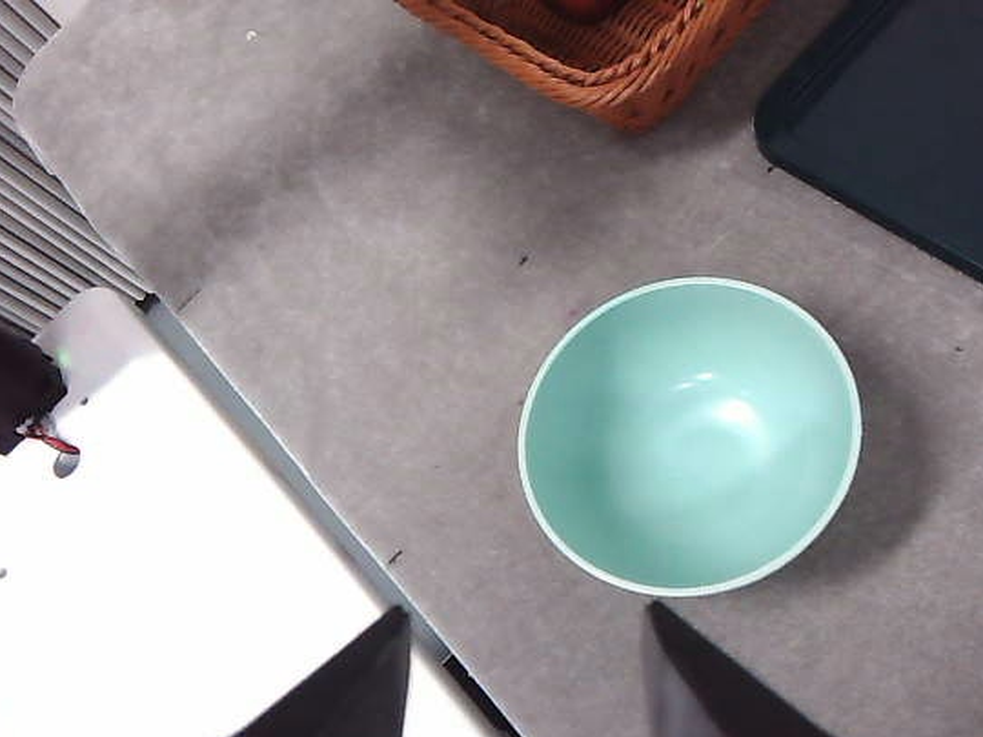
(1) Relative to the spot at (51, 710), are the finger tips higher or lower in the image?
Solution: higher
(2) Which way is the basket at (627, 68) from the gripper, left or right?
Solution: right
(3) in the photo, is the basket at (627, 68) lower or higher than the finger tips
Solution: higher
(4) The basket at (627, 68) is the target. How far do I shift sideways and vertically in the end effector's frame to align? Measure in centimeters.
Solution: 4.3 to the right, 9.0 up
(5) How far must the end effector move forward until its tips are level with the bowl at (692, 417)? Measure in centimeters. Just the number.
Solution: 21.9
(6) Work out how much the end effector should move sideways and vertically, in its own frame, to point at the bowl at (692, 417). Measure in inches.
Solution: 2.8 to the right, 1.8 down
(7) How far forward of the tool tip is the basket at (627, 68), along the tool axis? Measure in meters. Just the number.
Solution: 0.273
